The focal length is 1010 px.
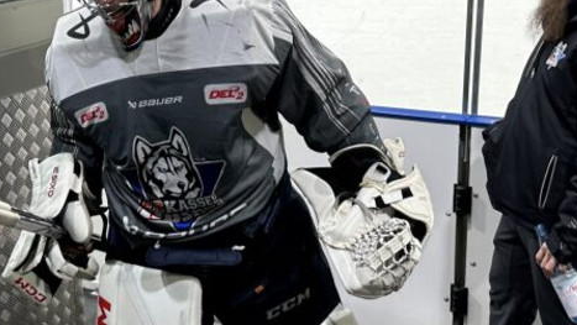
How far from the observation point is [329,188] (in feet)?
8.11

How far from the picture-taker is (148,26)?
2.32 m

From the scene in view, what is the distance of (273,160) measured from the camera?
97.7 inches

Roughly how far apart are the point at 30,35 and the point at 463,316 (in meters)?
1.91

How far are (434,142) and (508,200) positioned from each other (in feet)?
1.84

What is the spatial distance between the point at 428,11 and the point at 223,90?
6.47 metres

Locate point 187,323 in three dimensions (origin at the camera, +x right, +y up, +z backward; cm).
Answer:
(-23, -37, -233)

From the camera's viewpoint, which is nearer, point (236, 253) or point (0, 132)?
point (236, 253)

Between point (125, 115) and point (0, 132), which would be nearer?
point (125, 115)

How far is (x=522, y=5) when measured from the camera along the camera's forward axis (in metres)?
8.41

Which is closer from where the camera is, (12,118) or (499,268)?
(12,118)

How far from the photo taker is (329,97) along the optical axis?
96.7 inches

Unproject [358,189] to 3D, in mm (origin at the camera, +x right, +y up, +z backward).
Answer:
(167, -66, -2469)

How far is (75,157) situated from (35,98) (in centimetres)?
50

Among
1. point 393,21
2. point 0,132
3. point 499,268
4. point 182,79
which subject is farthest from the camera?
point 393,21

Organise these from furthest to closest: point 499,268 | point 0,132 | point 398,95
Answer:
1. point 398,95
2. point 499,268
3. point 0,132

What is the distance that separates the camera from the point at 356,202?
2397mm

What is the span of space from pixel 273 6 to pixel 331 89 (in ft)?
0.81

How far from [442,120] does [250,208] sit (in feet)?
4.81

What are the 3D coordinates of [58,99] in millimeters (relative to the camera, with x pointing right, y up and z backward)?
(-558, 154, -2424)

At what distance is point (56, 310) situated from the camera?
3.07m

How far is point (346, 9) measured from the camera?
347 inches

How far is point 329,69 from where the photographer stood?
8.09 feet
